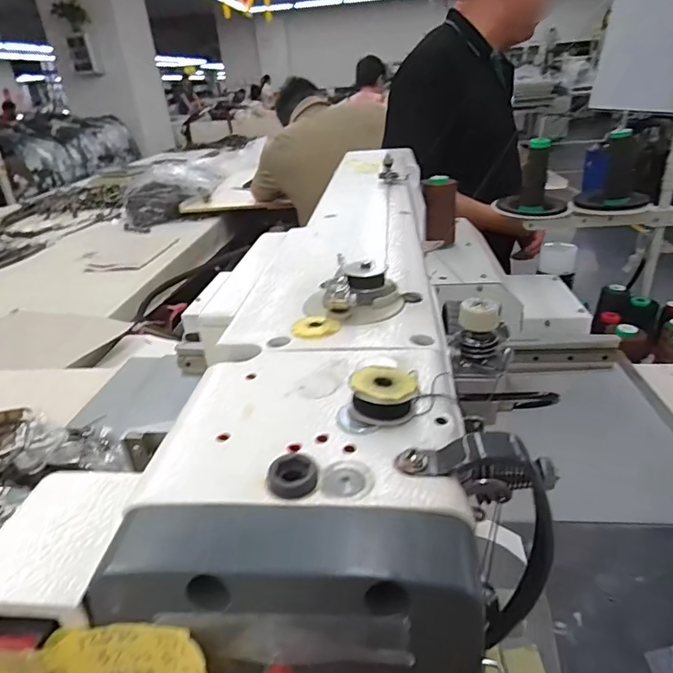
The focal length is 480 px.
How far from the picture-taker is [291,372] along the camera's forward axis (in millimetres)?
208

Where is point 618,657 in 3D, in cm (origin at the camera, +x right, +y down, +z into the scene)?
(19.5, 22.3, 33.4)

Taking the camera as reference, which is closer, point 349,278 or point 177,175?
point 349,278

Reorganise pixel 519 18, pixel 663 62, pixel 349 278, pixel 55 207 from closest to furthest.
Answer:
1. pixel 349 278
2. pixel 663 62
3. pixel 519 18
4. pixel 55 207

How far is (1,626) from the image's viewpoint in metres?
0.140

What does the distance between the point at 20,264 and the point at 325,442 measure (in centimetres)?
164.2

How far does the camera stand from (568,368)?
578mm

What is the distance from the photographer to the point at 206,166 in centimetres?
219.1

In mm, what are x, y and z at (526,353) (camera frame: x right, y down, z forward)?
(228, 21, 577)

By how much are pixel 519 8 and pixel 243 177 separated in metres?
1.413

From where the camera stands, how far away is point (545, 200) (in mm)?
789

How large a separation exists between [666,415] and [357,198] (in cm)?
42.6

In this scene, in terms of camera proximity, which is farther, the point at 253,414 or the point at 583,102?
the point at 583,102

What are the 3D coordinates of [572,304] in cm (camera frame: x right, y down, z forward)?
(34.6, -4.7, 70.5)

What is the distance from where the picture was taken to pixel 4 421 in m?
0.508

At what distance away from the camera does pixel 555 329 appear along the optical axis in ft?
2.182

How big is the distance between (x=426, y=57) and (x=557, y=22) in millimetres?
252

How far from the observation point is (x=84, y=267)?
1.434m

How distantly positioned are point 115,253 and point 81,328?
0.469m

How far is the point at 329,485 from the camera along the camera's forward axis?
15.1cm

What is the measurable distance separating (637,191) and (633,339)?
0.242 m

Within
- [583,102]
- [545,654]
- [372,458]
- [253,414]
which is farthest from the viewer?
[583,102]
